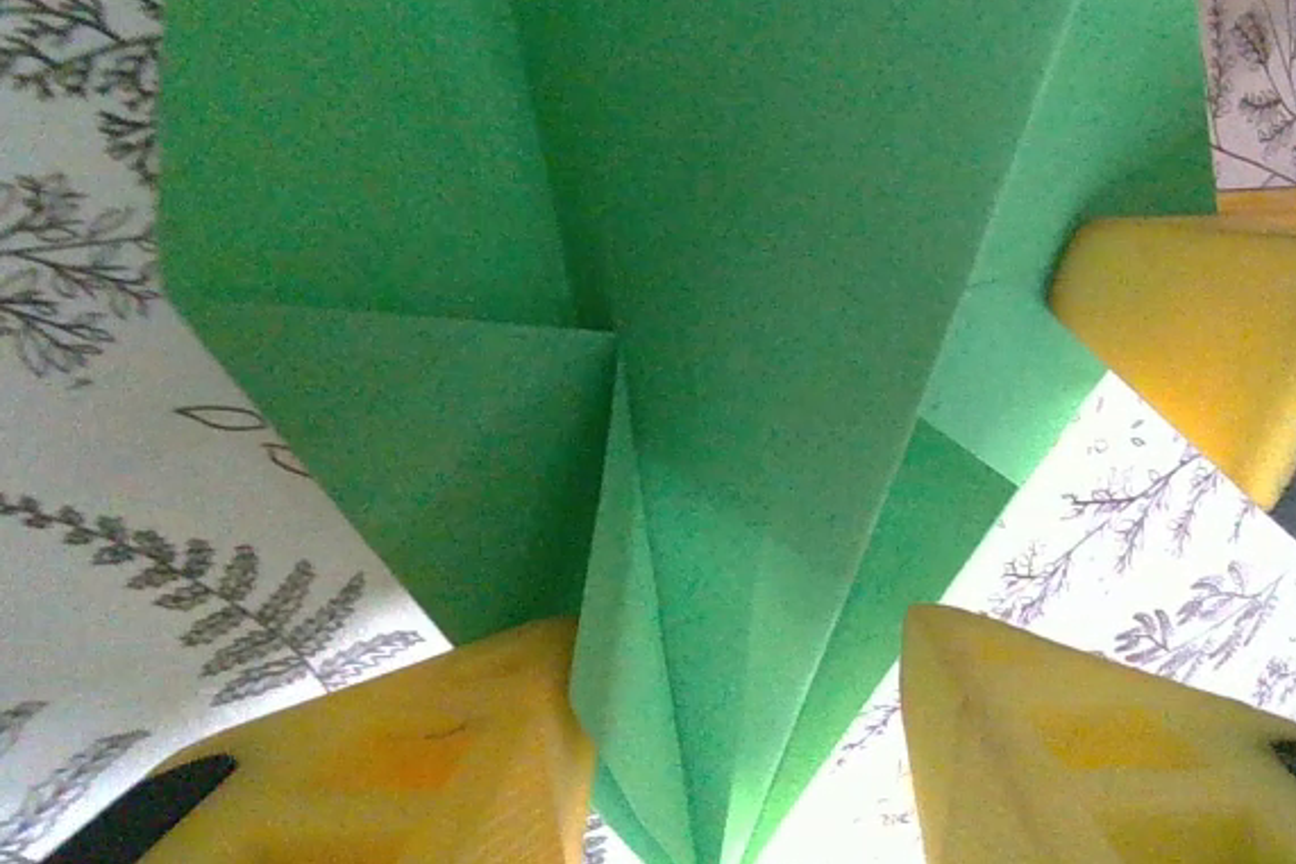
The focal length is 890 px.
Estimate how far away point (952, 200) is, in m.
0.08
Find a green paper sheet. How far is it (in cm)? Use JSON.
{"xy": [759, 85], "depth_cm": 8.0}
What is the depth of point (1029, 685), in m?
0.07
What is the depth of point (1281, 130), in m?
0.20
